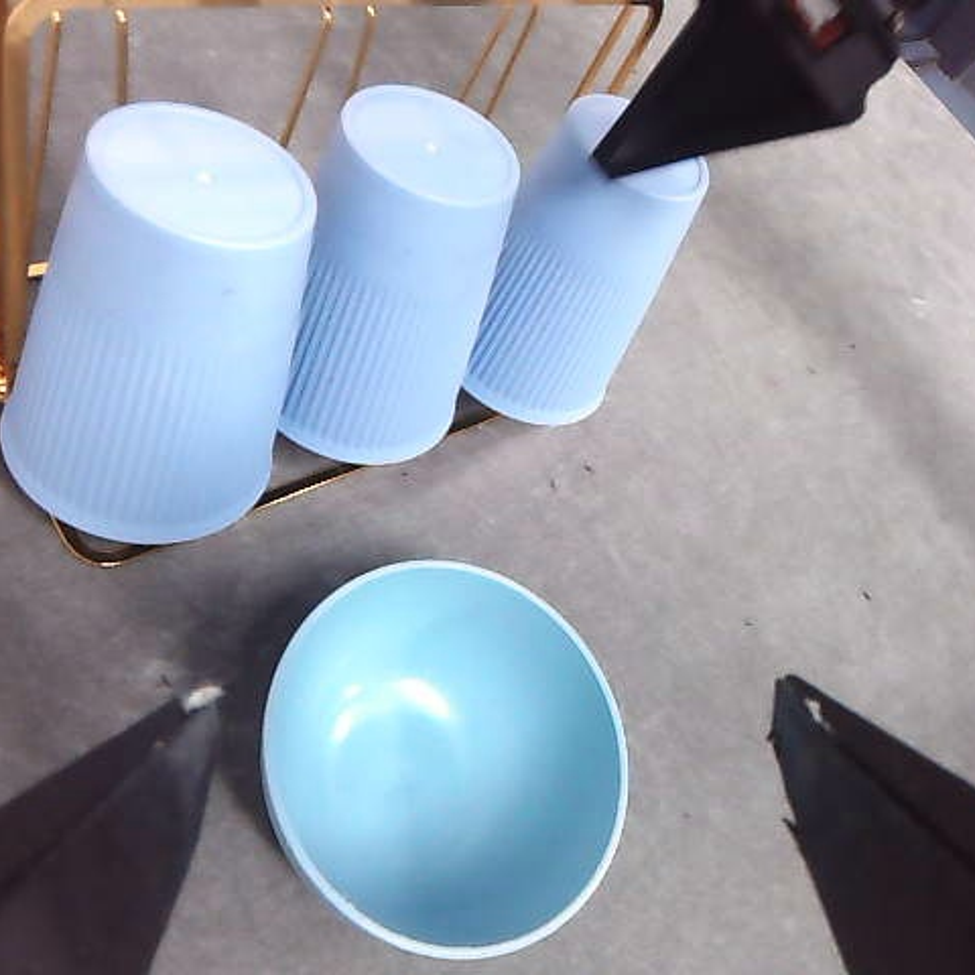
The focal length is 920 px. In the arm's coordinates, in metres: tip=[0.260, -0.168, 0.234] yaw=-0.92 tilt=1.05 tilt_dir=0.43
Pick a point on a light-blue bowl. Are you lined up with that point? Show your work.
Light-blue bowl: pixel (443, 750)
Where the gripper would land, going straight down: below the image
Gap right in the image: about 0.055 m
Gap up in the image: about 0.075 m
Image right, in the arm's axes = (cos(yaw), sin(yaw)) = (cos(-0.92), sin(-0.92)) = (0.606, -0.796)
Image up, in the arm's axes = (-sin(yaw), cos(yaw)) = (0.796, 0.606)
Move = gap right * image right + gap up * image up = 0.055 * (0.606, -0.796) + 0.075 * (0.796, 0.606) = (0.093, 0.002) m
Target = tip + move = (0.260, -0.168) + (0.093, 0.002) = (0.353, -0.166) m
Length of the move = sqrt(0.093^2 + 0.002^2) = 0.093 m
Lined up (within 0.02 m)? 0.093 >= 0.02, so no
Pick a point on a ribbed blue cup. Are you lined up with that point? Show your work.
Ribbed blue cup: pixel (141, 417)
Where the gripper would land, going straight down: below the image
Gap right in the image: about -0.065 m
Gap up in the image: about 0.119 m
Image right, in the arm's axes = (cos(yaw), sin(yaw)) = (cos(-0.92), sin(-0.92)) = (0.606, -0.796)
Image up, in the arm's axes = (-sin(yaw), cos(yaw)) = (0.796, 0.606)
Move = gap right * image right + gap up * image up = -0.065 * (0.606, -0.796) + 0.119 * (0.796, 0.606) = (0.055, 0.124) m
Target = tip + move = (0.260, -0.168) + (0.055, 0.124) = (0.315, -0.044) m
Length of the move = sqrt(0.055^2 + 0.124^2) = 0.136 m
Lined up (within 0.02 m)? 0.136 >= 0.02, so no
